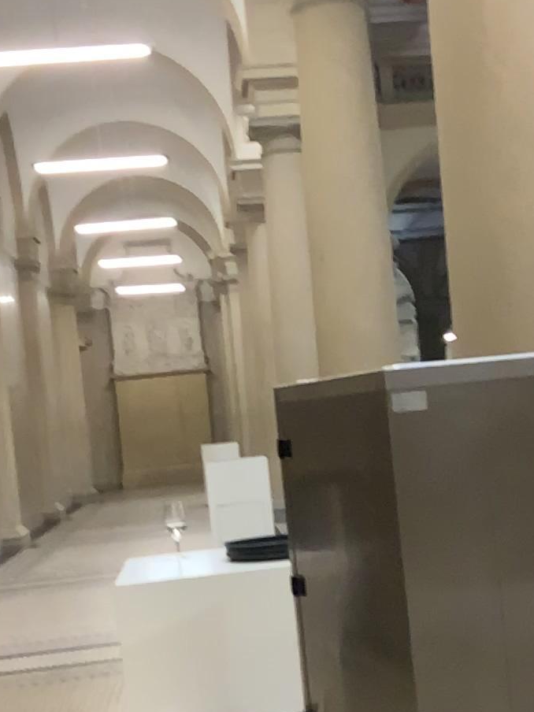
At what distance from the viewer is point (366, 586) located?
254 cm

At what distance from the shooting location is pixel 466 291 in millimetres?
3606

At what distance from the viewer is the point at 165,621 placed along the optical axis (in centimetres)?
338

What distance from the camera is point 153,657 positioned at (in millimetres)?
3383

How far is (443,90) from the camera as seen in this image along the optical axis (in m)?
3.73

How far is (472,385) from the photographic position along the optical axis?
2.47 meters

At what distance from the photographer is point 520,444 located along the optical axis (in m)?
2.48

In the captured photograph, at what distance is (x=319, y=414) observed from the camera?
270 centimetres
